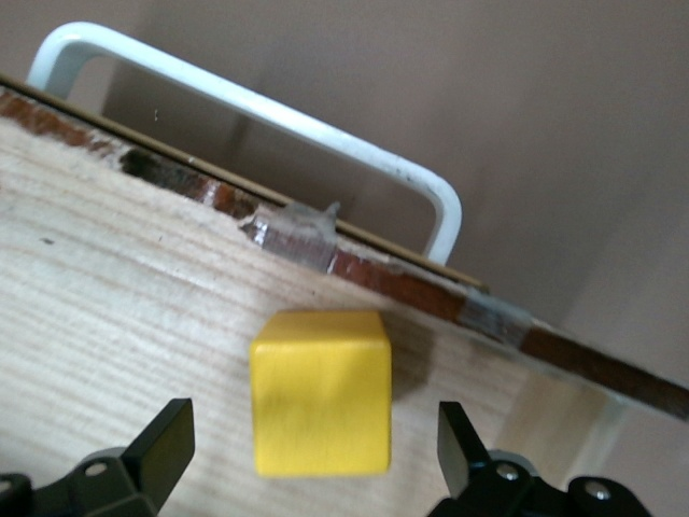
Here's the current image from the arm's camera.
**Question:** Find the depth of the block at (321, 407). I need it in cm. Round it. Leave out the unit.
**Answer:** 14

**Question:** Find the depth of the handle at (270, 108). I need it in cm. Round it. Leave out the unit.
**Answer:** 15

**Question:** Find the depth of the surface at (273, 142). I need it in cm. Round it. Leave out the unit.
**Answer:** 29

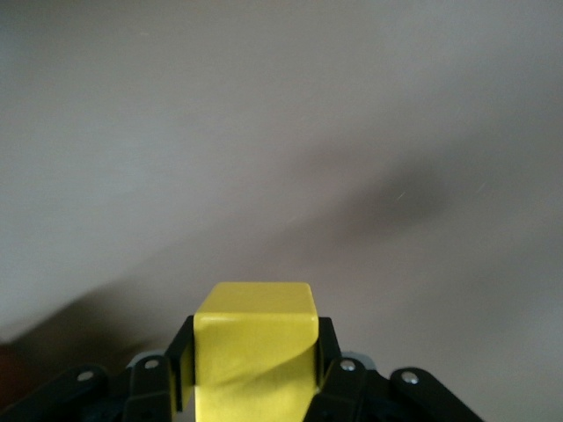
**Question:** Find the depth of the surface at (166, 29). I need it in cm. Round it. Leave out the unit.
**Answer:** 36

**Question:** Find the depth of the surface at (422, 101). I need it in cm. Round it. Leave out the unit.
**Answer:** 38

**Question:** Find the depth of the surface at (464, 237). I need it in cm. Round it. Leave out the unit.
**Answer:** 41

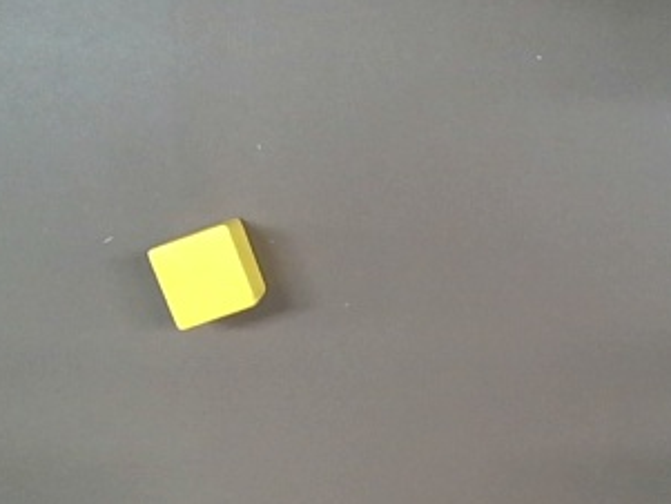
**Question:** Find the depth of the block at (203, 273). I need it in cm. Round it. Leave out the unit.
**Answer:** 50

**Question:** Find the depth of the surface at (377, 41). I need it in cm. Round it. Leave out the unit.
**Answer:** 52

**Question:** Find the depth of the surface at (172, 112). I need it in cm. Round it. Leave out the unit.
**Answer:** 54

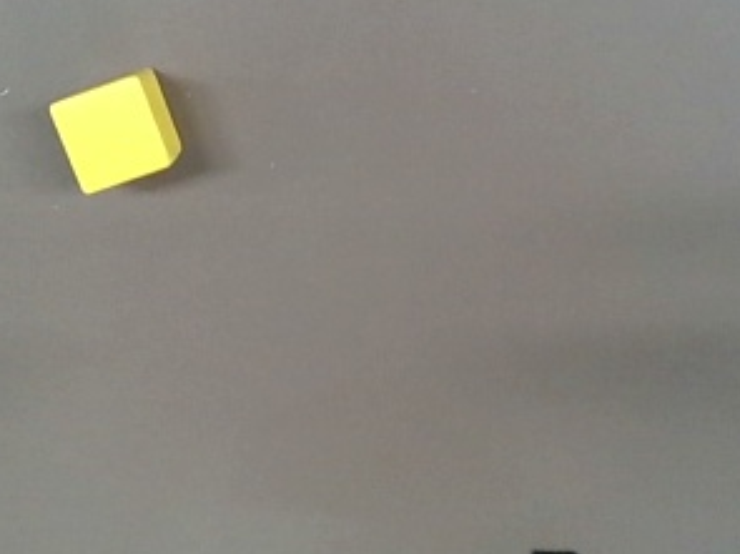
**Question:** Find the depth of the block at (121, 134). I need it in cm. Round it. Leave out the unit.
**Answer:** 48

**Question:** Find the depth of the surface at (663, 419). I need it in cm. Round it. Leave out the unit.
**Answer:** 59

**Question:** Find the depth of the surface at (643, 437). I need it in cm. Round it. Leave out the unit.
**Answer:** 60

